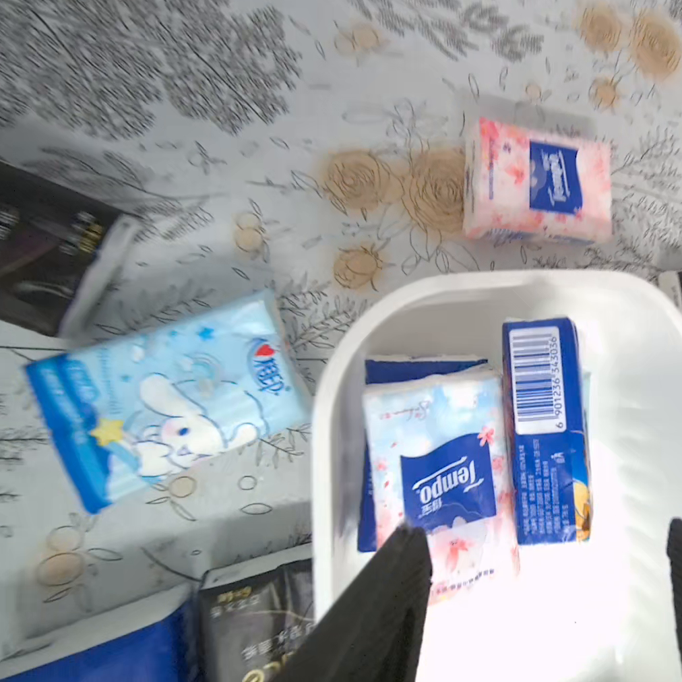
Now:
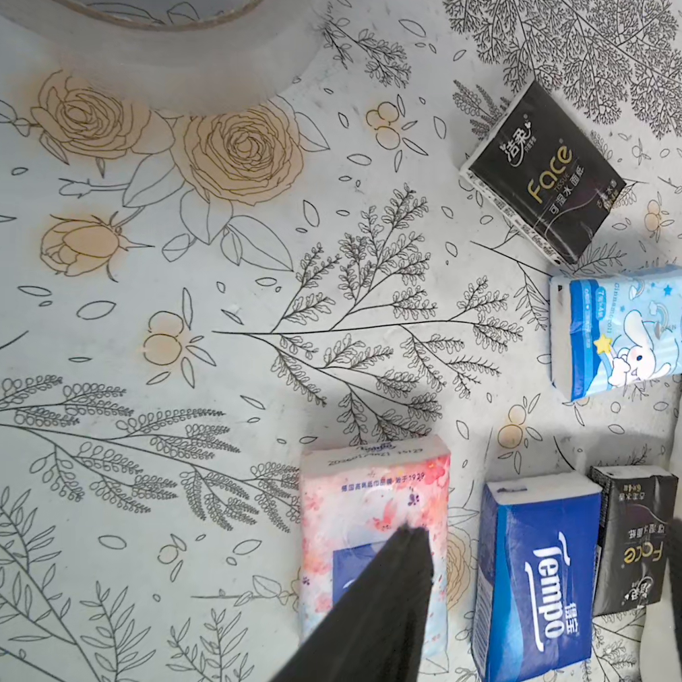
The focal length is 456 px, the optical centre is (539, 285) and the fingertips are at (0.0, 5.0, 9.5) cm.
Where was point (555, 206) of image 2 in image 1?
out of view
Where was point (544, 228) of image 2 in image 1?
out of view
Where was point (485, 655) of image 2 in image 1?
out of view
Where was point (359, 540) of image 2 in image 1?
out of view
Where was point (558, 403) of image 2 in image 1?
[140, 504]
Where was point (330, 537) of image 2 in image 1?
out of view
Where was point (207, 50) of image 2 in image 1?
out of view
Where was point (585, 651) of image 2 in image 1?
out of view
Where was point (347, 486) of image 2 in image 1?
out of view
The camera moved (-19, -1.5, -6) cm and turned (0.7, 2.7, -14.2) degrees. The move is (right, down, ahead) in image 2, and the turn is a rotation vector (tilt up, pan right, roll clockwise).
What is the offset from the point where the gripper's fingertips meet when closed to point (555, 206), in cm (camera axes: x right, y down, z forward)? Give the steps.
Match in image 1: out of view, so can't triangulate
Estimated depth ~ 19.8 cm
Right of the camera ~ 0.7 cm
Down from the camera ~ -3.2 cm
From the fingertips = (right, down, depth) - fingertips = (0.7, -3.2, 19.8) - (0.0, 5.0, 9.5) = (0.7, -8.2, 10.3) cm
Between the fingers? no
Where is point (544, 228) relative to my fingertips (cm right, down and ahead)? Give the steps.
Match in image 1: out of view, so can't triangulate
Estimated depth ~ 19.9 cm
Right of the camera ~ 0.2 cm
Down from the camera ~ -2.3 cm
From the fingertips = (right, down, depth) - fingertips = (0.2, -2.3, 19.9) - (0.0, 5.0, 9.5) = (0.2, -7.3, 10.4) cm
Between the fingers? no
